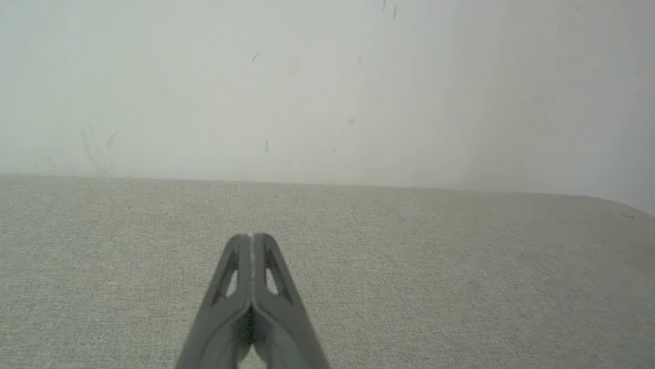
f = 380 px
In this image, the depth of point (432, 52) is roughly 56.8 cm.
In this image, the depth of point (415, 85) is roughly 58.8 cm.
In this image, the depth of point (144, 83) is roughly 48.4 cm.
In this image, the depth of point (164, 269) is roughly 27.0 cm.
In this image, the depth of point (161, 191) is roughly 38.6 cm.
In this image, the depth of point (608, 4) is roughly 60.0 cm.
